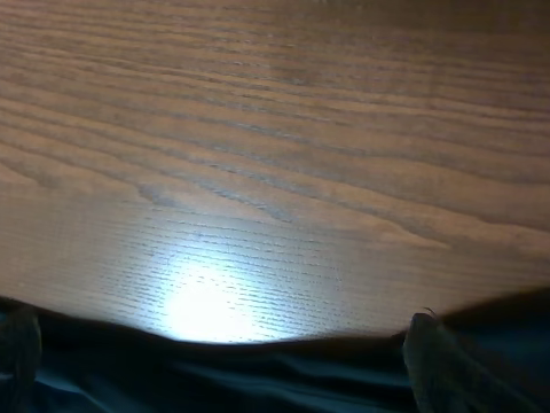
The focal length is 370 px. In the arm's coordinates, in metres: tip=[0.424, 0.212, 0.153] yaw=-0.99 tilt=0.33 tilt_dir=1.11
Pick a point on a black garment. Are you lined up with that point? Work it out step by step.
Black garment: pixel (115, 368)
Going straight down, the gripper lands at: (264, 222)
Offset right in the picture ≈ -0.110 m
Offset up in the picture ≈ -0.116 m
Picture right, in the arm's axes = (cos(yaw), sin(yaw)) = (cos(-0.99), sin(-0.99)) = (0.549, -0.836)
Picture up, in the arm's axes = (-sin(yaw), cos(yaw)) = (0.836, 0.549)
Move = offset right × picture right + offset up × picture up = -0.110 × (0.549, -0.836) + (-0.116) × (0.836, 0.549) = (-0.157, 0.028) m
New position = tip + move = (0.424, 0.212) + (-0.157, 0.028) = (0.267, 0.240) m
Distance to move = √((-0.157)² + 0.028²) = 0.159 m
Lined up (within 0.02 m)? 0.159 ≥ 0.02, so no
